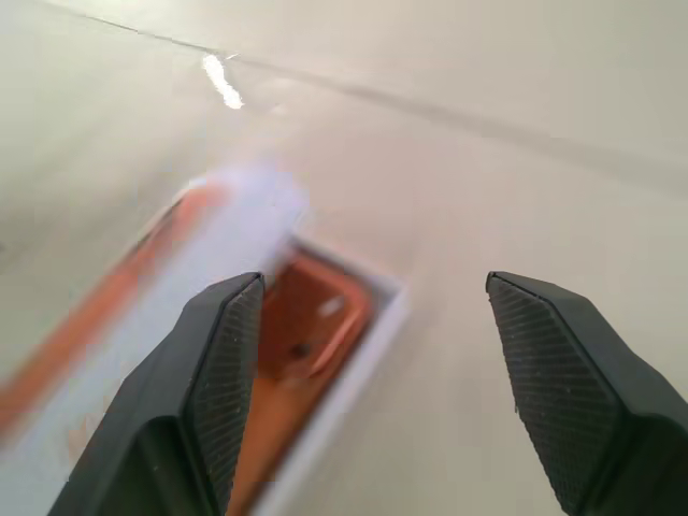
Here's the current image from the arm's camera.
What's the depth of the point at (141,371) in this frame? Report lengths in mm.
The point at (141,371) sits about 64 mm away.

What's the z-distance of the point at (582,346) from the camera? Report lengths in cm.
That's 6.7 cm.

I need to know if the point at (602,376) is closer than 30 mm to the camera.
No.

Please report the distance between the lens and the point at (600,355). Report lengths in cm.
Its depth is about 6.5 cm.

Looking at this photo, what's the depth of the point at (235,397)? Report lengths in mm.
Its depth is about 77 mm.

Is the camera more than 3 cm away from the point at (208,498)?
Yes.

